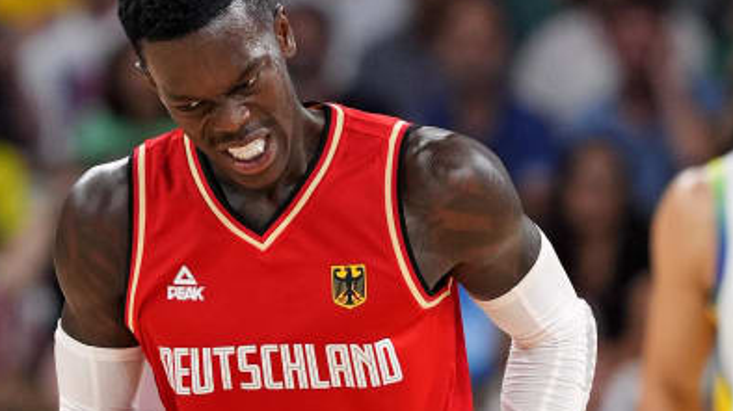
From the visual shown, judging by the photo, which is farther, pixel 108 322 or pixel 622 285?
pixel 622 285

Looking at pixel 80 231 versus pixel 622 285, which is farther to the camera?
pixel 622 285

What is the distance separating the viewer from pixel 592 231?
16969 mm

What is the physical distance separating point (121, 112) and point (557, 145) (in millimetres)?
2028

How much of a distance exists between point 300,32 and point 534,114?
1.16 m

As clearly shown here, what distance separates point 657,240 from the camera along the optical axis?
1050 cm

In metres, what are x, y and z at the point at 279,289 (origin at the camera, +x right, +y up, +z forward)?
(-0.16, -0.15, 7.42)

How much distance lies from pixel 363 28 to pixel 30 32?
163cm

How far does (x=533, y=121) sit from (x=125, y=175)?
431 inches

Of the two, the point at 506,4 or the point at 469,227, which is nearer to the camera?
the point at 469,227

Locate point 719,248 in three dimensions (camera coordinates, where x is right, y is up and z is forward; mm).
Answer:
(878, -107, 10264)

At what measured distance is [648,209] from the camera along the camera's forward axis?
1763 centimetres

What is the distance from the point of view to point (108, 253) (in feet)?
25.0

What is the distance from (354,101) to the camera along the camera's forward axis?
17.8 m

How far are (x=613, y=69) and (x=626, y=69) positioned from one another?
330 mm

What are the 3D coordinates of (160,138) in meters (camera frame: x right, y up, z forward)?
(-0.40, 0.13, 7.96)

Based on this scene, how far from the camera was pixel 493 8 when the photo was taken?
19.3 metres

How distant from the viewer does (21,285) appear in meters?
17.9

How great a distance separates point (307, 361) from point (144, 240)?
0.41 meters

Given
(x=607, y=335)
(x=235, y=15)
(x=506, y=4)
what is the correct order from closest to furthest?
(x=235, y=15) → (x=607, y=335) → (x=506, y=4)

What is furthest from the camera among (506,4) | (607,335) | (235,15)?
(506,4)

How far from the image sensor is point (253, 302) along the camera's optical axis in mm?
7430

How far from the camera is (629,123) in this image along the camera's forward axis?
18229 mm
